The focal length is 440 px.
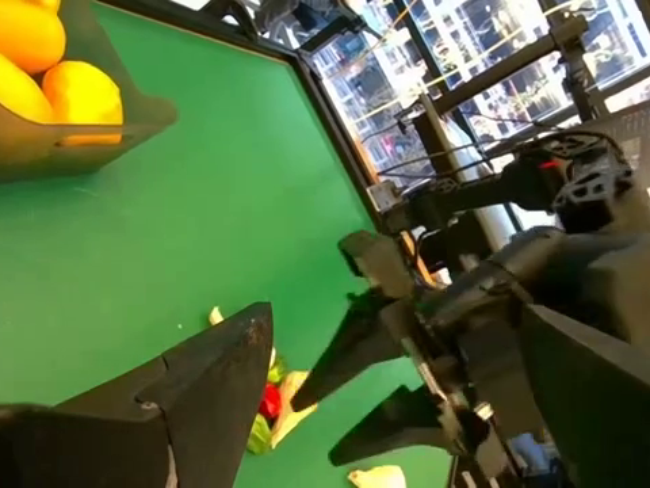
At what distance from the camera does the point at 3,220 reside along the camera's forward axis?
28.6 cm

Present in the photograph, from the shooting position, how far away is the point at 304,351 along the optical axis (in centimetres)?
48.5

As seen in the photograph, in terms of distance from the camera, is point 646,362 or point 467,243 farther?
point 467,243

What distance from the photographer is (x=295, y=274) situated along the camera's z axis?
0.539 metres

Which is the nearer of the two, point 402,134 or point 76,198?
point 76,198

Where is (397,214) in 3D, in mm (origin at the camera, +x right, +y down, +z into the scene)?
(138, -55, 828)

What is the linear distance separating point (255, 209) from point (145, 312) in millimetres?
214

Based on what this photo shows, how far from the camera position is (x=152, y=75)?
0.475 m

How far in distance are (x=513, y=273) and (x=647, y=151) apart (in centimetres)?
113.2

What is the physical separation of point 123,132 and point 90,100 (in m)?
0.035

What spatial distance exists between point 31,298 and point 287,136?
47.2 cm

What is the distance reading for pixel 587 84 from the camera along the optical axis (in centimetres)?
112.3

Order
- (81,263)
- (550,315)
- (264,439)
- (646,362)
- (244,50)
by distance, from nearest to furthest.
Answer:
(646,362) < (550,315) < (81,263) < (264,439) < (244,50)

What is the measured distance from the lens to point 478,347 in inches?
9.05

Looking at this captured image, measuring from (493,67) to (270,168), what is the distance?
0.777m

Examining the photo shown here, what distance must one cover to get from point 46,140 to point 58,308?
107mm

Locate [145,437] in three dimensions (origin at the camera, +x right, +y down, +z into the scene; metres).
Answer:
(-0.023, 0.025, 0.056)

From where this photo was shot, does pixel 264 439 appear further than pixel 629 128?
No

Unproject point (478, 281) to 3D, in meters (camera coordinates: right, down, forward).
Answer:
(0.083, 0.020, 0.234)

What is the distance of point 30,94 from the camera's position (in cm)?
27.0

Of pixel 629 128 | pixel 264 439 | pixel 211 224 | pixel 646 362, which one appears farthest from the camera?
pixel 629 128

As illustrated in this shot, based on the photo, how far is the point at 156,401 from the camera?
62 mm

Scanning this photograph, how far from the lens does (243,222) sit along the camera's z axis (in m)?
0.495
